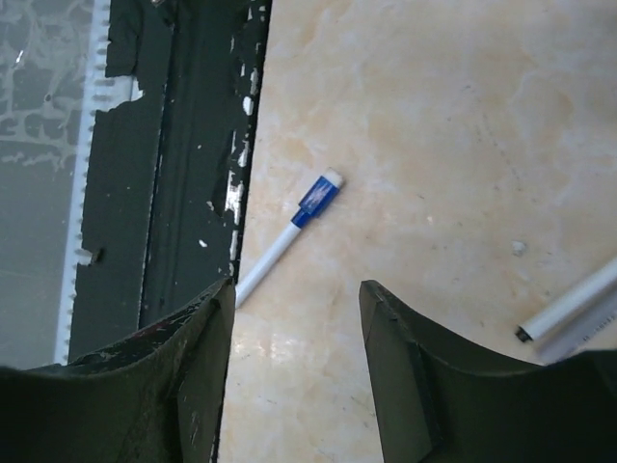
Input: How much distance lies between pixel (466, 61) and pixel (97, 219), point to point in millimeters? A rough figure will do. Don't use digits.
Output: Two hundred sixty millimetres.
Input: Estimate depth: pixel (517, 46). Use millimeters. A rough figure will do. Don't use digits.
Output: Two hundred fourteen millimetres.
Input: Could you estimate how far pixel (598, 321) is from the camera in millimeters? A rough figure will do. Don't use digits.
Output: One hundred ninety-five millimetres.
